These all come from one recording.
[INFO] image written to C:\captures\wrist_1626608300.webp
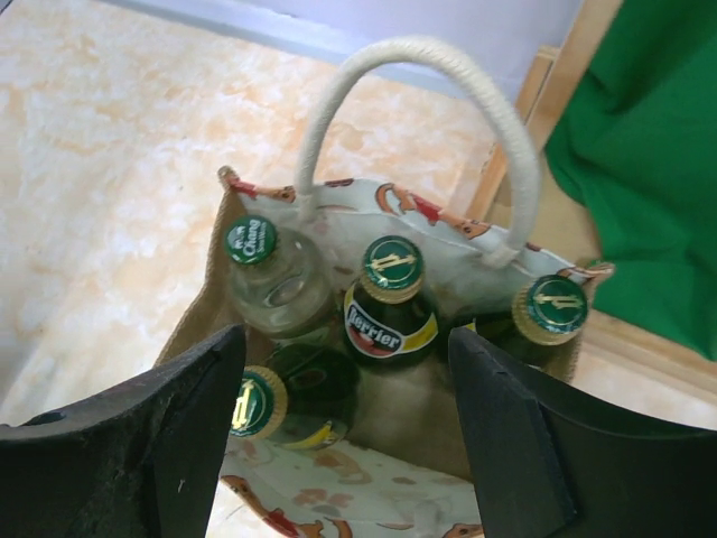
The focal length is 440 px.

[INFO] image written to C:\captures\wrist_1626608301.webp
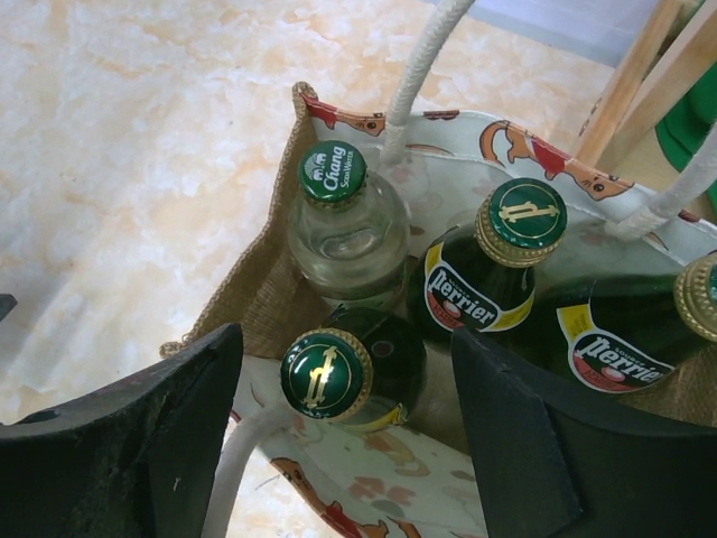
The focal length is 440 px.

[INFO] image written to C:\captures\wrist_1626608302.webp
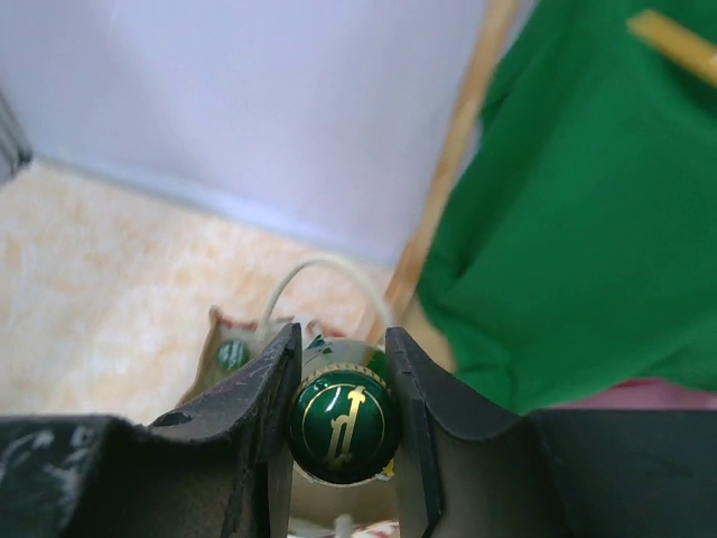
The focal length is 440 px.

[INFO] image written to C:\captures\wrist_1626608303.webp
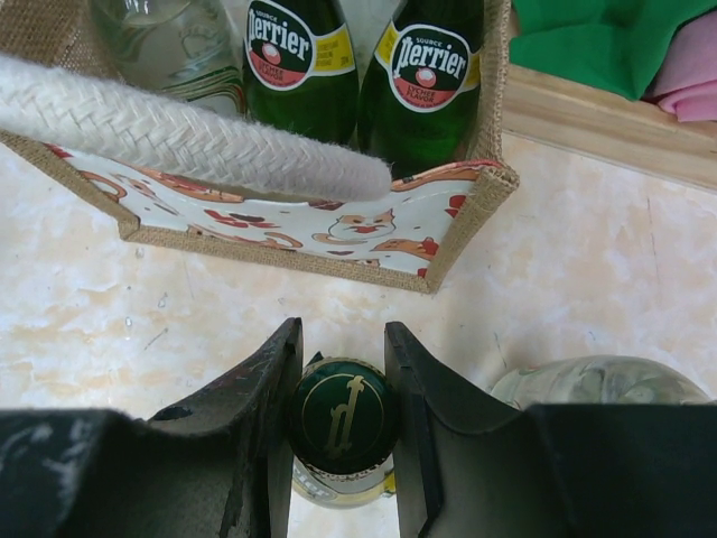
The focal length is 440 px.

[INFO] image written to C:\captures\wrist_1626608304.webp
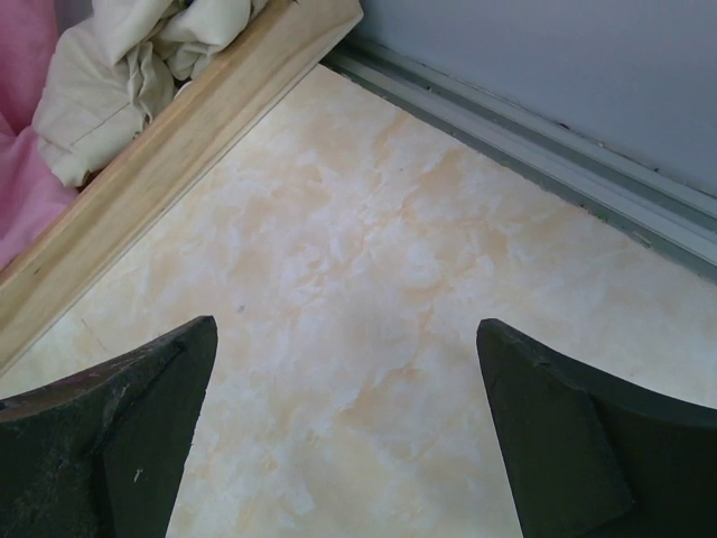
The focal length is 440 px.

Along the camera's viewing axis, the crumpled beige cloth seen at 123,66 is 31.1 centimetres out.
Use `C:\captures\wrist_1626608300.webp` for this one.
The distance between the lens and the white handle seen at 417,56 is 14.1 centimetres.
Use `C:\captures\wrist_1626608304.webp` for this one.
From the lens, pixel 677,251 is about 20.1 centimetres away.
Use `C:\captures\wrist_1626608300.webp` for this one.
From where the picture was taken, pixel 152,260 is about 39.7 centimetres away.
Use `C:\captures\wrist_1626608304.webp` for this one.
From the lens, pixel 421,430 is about 21.1 centimetres away.
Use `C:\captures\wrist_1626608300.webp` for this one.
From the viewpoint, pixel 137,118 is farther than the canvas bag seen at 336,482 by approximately 19.3 centimetres.
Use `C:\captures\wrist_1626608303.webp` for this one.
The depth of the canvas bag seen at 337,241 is 23.0 centimetres.
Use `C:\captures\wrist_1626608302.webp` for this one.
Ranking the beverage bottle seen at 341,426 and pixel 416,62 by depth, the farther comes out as pixel 416,62.
